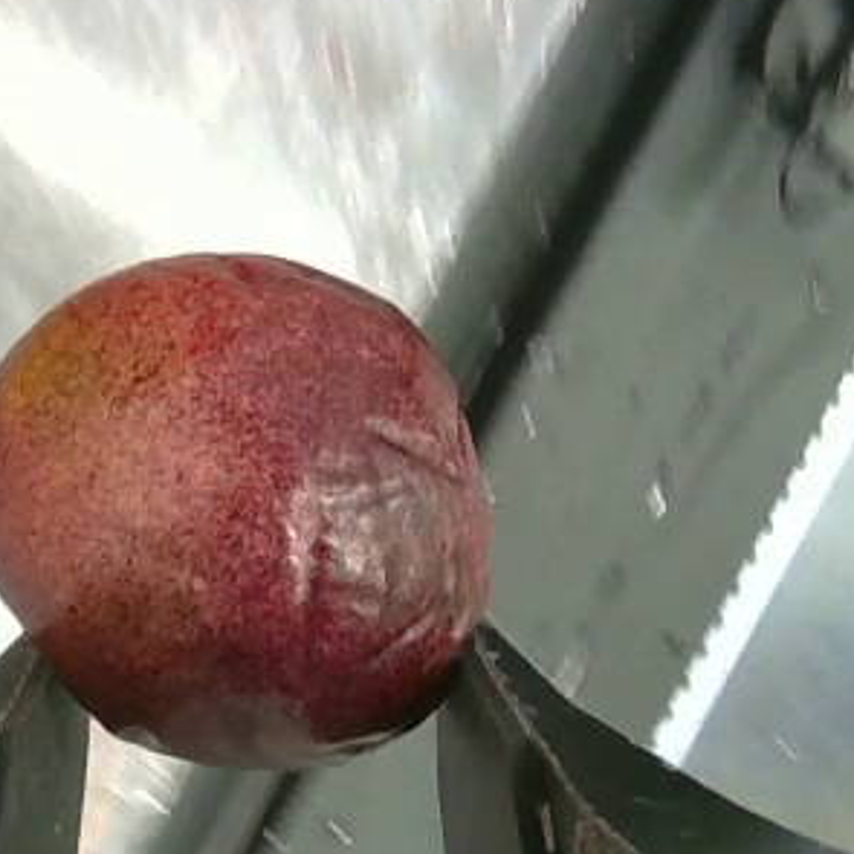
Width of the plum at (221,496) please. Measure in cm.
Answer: roughly 5.4 centimeters
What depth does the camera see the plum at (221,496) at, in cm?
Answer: Around 11.0 centimeters.
